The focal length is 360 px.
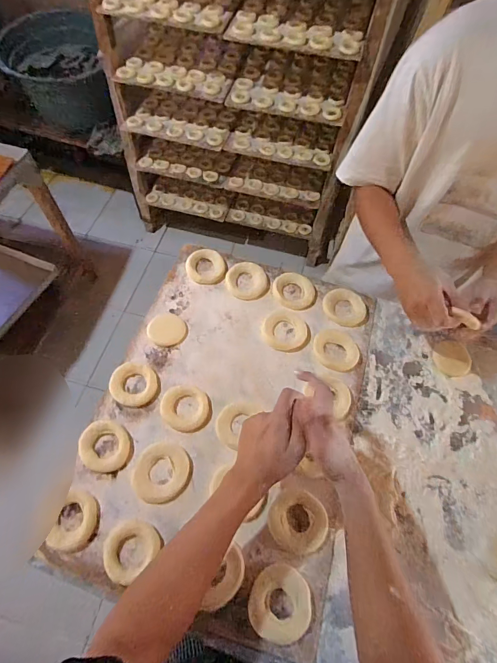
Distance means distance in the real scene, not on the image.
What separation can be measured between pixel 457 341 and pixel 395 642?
1.629ft

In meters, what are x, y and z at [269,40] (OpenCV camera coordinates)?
(0.066, -0.915, 1.126)

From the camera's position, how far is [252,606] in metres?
0.487

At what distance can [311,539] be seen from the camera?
0.527 meters

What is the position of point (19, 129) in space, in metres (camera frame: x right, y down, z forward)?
(-1.173, -1.036, 1.837)

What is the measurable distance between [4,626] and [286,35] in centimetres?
219.6

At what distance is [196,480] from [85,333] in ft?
4.787

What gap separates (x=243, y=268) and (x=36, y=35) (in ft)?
5.810

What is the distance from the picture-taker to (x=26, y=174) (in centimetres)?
122.9

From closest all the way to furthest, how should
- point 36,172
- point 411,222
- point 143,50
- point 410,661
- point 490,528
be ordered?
point 410,661, point 490,528, point 411,222, point 36,172, point 143,50

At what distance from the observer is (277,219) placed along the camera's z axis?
1746mm

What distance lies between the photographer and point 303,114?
4.137ft

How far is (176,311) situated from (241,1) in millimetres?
1248

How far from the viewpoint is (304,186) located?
1.669 metres

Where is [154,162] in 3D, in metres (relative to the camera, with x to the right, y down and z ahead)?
(-0.440, -0.793, 1.680)

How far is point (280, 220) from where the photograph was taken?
5.682ft

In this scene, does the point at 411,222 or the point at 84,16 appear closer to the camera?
the point at 411,222

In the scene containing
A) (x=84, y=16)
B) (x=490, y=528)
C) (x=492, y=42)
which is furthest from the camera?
(x=84, y=16)

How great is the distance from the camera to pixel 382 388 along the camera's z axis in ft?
2.174

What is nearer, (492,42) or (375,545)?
(375,545)

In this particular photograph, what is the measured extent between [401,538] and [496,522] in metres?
0.155

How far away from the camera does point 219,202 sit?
1.869m

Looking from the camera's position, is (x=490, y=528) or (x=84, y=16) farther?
(x=84, y=16)
